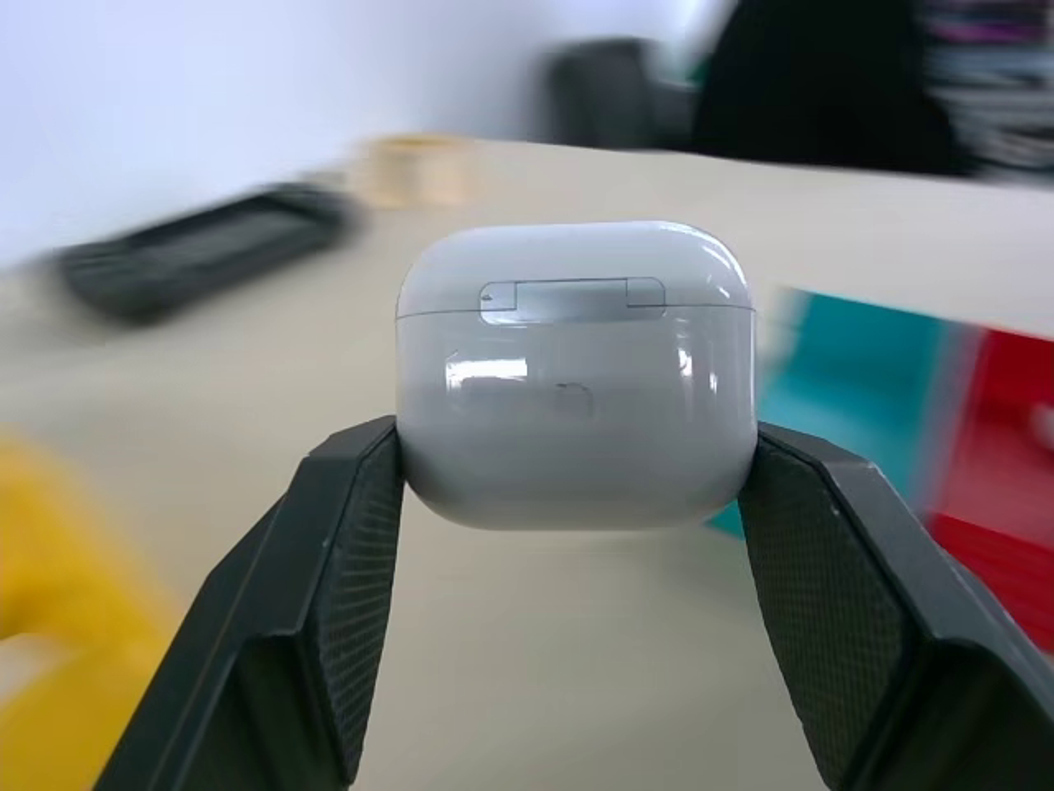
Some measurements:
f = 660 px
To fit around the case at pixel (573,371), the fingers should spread fifty-one millimetres.
